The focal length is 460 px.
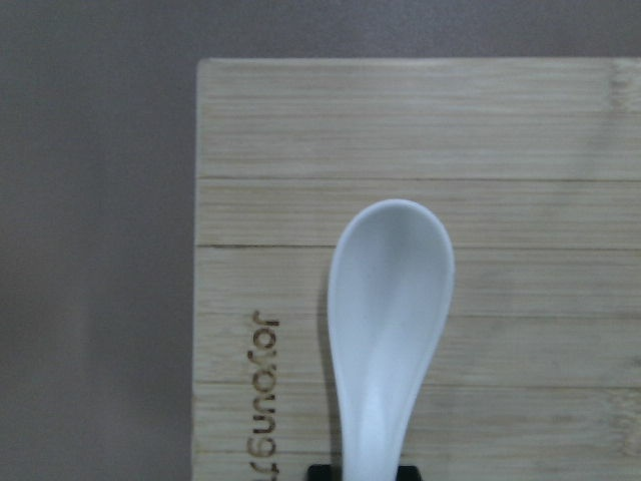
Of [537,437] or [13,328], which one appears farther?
[13,328]

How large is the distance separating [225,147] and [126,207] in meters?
0.05

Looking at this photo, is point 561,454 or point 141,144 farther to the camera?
point 141,144

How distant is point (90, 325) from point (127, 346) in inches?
0.62

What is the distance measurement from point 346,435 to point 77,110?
0.484 feet

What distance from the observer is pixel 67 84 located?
0.17m

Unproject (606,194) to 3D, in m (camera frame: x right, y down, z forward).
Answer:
(0.093, -0.014, 0.150)

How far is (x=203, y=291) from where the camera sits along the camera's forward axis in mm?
152

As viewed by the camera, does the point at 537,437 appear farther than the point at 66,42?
No

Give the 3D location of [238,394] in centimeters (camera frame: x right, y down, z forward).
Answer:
(-2.7, 5.1, 15.1)

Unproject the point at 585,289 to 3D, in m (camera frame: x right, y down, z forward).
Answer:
(0.085, 0.016, 0.150)

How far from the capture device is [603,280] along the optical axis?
15.0cm

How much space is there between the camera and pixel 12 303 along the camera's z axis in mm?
170

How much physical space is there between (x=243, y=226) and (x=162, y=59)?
73mm

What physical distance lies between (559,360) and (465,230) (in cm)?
5.2

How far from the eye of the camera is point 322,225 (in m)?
0.15

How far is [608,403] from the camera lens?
149 mm

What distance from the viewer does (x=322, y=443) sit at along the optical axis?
5.92 inches

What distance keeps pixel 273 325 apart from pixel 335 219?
4.0 cm

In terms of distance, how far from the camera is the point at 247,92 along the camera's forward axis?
0.505 feet

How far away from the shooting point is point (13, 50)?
17.2 cm
